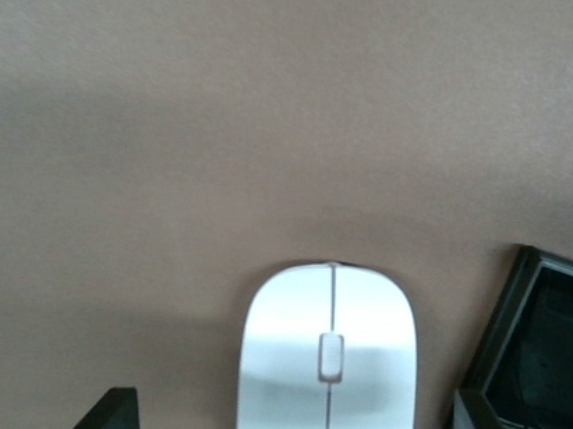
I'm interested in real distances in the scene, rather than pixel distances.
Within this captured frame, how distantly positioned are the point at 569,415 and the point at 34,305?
184mm

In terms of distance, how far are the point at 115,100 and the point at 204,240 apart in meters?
0.05

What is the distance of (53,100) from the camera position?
0.17m

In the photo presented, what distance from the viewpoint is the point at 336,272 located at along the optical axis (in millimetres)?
169

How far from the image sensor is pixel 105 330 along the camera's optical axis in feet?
0.61

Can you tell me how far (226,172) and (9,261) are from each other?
77mm

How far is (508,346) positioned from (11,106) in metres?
0.17

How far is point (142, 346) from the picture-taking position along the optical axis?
18.7 centimetres

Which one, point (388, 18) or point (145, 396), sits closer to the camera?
point (388, 18)

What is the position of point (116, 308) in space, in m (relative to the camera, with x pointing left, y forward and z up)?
(0.056, 0.184, -0.031)

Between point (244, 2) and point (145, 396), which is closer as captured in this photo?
point (244, 2)

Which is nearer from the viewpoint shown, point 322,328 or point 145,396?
point 322,328

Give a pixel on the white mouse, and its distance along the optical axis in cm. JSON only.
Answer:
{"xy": [326, 400], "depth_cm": 16.4}

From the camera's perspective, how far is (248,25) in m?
0.17

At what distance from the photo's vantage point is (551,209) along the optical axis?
17.6cm

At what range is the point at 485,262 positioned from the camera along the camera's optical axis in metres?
0.18

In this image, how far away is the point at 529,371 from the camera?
17.4cm

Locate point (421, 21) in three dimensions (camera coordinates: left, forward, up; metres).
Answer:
(-0.042, 0.166, 0.060)
